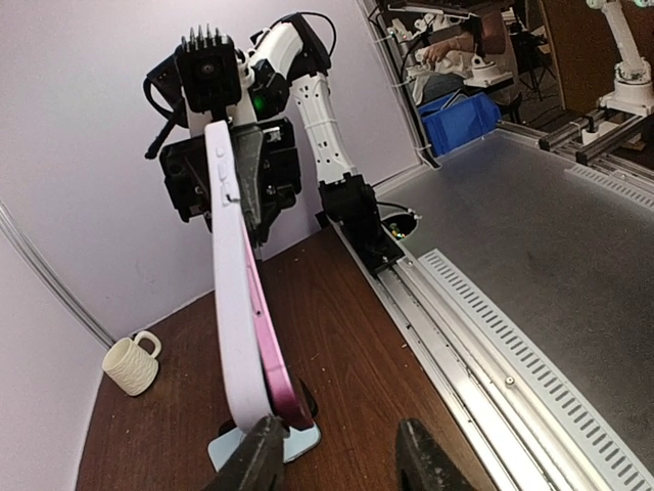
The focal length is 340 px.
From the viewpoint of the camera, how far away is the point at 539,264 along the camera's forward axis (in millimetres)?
442

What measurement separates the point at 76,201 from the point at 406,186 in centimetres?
80.3

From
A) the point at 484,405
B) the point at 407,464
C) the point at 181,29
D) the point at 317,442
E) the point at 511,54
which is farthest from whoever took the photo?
the point at 511,54

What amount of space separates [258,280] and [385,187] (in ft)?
2.423

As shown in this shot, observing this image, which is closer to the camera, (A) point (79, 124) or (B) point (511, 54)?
(A) point (79, 124)

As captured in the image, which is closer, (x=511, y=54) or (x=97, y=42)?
(x=97, y=42)

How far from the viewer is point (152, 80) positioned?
240 millimetres

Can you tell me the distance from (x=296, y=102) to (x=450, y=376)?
486 millimetres

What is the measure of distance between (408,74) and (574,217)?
19.04 inches

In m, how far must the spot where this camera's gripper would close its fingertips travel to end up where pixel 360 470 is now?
0.305

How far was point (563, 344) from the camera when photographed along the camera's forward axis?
0.336 m

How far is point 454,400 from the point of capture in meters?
0.354

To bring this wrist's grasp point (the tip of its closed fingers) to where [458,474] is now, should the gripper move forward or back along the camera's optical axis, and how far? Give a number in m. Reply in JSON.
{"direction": "back", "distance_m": 0.031}

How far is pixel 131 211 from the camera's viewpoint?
717 mm

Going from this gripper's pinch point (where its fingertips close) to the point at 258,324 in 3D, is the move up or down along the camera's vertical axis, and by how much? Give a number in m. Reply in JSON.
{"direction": "up", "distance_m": 0.031}

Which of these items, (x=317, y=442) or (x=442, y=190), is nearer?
(x=317, y=442)

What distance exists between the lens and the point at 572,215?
479 mm

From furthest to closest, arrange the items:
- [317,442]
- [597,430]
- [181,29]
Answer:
1. [181,29]
2. [317,442]
3. [597,430]

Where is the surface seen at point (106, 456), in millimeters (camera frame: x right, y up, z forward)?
(-441, -385, 483)

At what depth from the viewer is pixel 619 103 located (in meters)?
0.605

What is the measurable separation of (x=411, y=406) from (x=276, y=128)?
1.080ft

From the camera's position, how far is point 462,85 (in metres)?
1.227

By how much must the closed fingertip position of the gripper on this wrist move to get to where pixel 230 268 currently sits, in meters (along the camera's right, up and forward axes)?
(-0.037, 0.049, 0.021)

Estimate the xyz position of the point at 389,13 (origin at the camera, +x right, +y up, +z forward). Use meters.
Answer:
(0.116, 0.524, 0.615)

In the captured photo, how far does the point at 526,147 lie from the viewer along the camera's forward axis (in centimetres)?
69.8

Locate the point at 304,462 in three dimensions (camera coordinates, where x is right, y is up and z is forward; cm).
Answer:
(-3.9, -25.1, 36.6)

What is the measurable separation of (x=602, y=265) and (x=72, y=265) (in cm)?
112.5
